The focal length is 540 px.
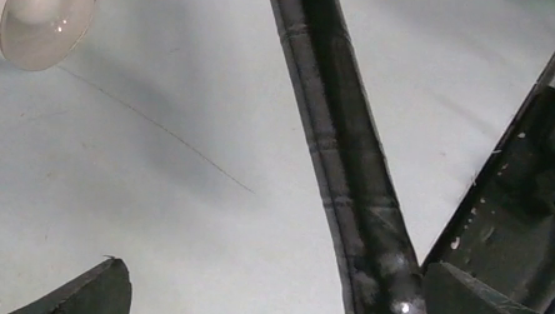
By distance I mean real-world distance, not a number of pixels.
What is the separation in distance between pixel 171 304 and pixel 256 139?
0.098 m

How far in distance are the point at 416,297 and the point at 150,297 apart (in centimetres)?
16.2

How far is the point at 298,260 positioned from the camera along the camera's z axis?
0.913 ft

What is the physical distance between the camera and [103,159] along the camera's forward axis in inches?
11.53

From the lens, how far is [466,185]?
28.2cm

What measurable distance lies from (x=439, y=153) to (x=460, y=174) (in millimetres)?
16

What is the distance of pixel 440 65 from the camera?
295 mm

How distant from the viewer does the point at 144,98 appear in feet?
0.979

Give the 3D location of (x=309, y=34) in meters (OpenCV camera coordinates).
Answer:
(0.012, -0.044, 0.201)

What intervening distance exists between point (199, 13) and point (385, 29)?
103mm

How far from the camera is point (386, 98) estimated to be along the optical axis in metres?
0.293

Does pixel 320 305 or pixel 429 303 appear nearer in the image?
pixel 429 303

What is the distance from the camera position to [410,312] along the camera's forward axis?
0.160 meters

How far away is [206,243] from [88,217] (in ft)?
0.216

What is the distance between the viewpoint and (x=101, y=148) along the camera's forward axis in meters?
0.294

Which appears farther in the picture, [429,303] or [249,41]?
[249,41]

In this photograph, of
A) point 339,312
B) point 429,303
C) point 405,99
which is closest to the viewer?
point 429,303

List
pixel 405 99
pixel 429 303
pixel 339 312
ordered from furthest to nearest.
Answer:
pixel 405 99, pixel 339 312, pixel 429 303

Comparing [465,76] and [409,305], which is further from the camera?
[465,76]

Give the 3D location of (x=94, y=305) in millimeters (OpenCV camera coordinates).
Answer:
(-42, 34, 120)

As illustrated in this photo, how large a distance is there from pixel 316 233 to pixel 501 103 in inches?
4.78

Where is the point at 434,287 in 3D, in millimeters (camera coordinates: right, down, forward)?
(41, 34, 138)

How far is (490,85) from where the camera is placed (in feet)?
0.959
